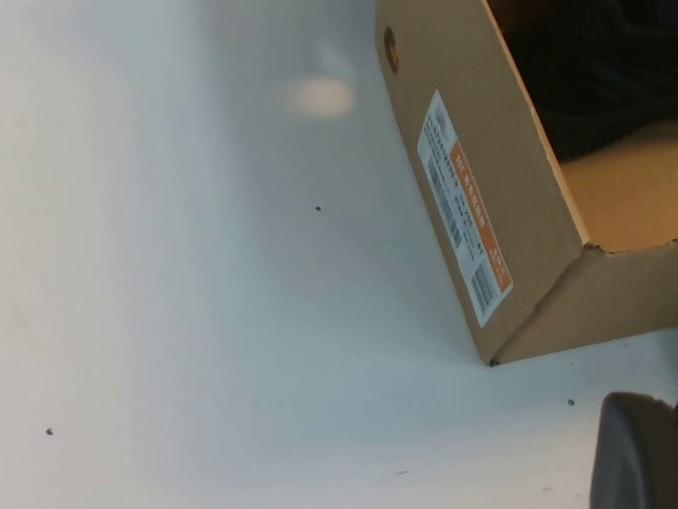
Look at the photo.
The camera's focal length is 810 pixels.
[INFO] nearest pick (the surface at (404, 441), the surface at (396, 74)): The surface at (404, 441)
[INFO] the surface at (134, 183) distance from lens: 0.420 metres
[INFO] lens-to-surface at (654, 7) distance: 0.413 metres
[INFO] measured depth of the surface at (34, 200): 0.408 metres
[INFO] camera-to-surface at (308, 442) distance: 0.368 metres
